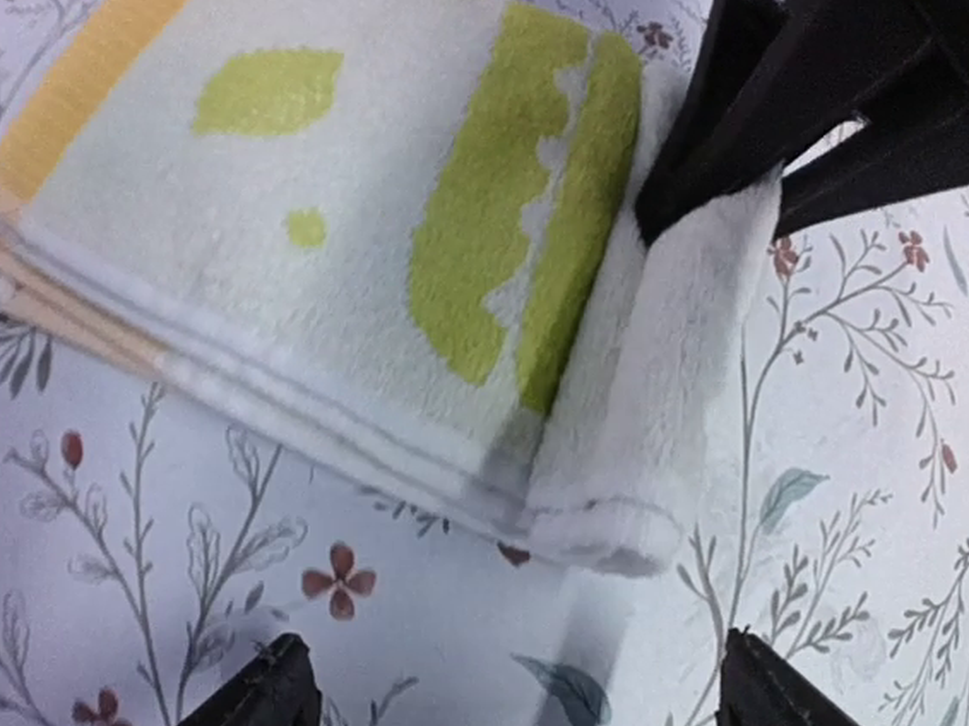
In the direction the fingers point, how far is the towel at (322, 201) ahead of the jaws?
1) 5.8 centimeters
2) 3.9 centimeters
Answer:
1
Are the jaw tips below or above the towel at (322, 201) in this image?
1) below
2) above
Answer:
1
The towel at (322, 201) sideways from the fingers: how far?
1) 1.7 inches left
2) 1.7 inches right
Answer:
1
